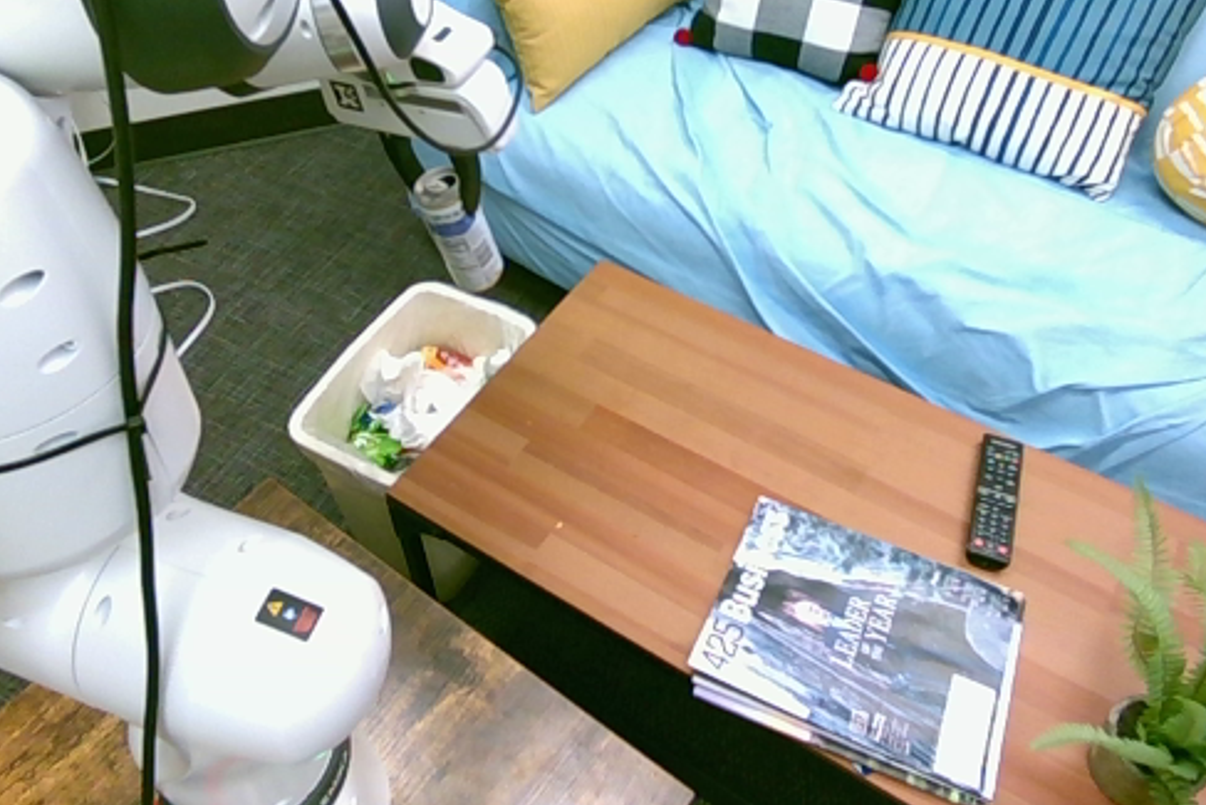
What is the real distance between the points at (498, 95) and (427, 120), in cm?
8.1
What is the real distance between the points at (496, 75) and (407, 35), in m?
0.139
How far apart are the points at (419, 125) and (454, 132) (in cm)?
3.9
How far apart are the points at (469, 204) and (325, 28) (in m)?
0.292
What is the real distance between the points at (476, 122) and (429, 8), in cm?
12.6
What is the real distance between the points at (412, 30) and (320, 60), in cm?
7.0
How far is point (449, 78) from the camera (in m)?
0.806
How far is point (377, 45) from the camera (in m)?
0.704
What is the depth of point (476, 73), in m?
0.830
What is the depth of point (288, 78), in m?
0.725
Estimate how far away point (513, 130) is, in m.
0.869
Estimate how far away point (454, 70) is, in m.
0.801
